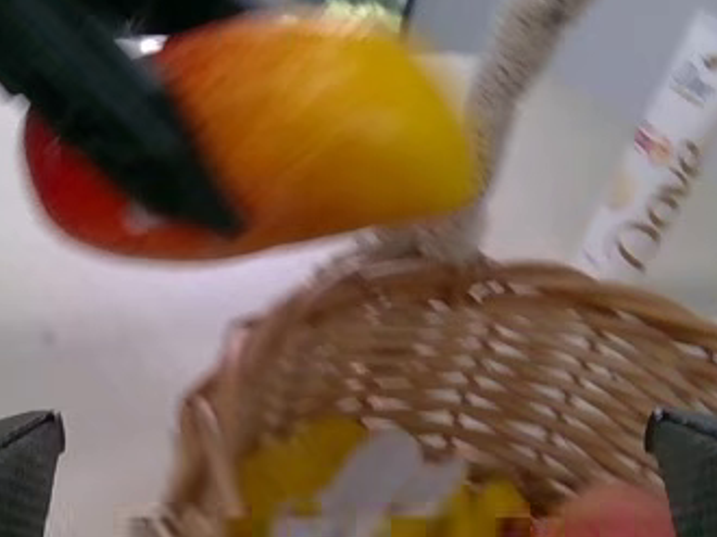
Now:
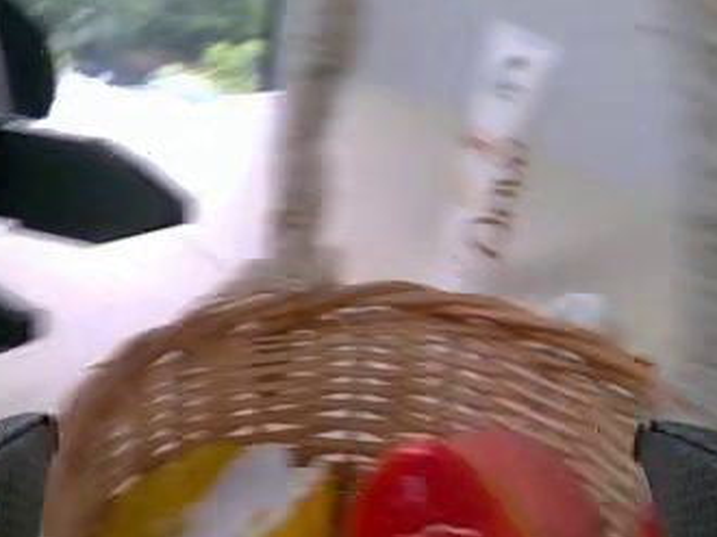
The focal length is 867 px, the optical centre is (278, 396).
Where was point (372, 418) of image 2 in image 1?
[486, 406]
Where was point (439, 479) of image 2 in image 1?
moved
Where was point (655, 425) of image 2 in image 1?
on the gripper
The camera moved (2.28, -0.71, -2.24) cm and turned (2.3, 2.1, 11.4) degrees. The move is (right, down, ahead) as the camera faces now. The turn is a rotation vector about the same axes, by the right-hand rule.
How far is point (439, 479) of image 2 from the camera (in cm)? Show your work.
In image 1: it moved, so can't triangulate
Depth by eye ≈ 24.3 cm
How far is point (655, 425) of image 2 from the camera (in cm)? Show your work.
In image 1: it moves with the camera, so can't triangulate
Depth by eye ≈ 10.5 cm
